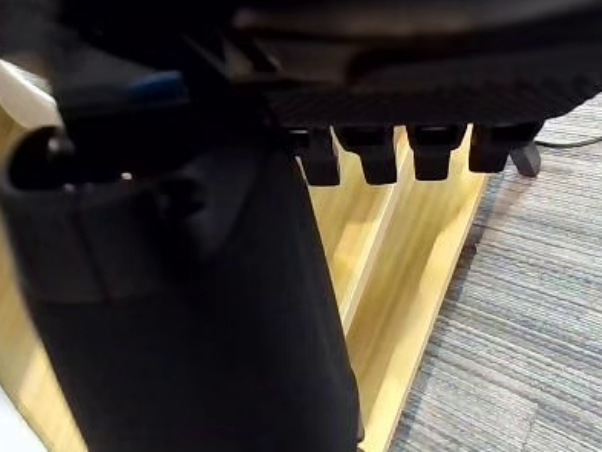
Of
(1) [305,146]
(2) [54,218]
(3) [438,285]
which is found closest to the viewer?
(2) [54,218]

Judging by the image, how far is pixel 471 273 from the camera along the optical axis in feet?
1.919

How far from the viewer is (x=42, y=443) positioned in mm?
254

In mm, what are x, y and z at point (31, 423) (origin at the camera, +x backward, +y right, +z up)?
(-262, -138, -103)

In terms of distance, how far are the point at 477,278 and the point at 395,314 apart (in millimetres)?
139

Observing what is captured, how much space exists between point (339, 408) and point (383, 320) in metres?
0.477

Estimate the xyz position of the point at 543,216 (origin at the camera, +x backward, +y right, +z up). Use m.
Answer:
(-0.550, 0.308, 0.013)

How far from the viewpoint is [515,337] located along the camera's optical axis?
530mm

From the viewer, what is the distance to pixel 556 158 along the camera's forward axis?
22.01 inches

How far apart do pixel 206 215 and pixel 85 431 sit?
0.081 feet

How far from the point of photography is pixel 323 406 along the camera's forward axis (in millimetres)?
61

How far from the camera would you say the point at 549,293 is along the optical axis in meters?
0.521

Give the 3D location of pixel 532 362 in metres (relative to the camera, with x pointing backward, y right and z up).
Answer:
(-0.512, 0.277, -0.165)

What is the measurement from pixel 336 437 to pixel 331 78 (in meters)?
0.047

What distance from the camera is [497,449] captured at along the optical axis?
0.510 metres

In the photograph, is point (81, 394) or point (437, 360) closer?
point (81, 394)

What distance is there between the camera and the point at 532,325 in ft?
1.716

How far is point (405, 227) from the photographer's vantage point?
53.4 cm

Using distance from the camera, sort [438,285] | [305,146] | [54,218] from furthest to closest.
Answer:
[438,285], [305,146], [54,218]

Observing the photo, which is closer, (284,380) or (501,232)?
(284,380)

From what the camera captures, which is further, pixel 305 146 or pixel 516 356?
pixel 516 356

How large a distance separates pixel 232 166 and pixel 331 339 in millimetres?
29
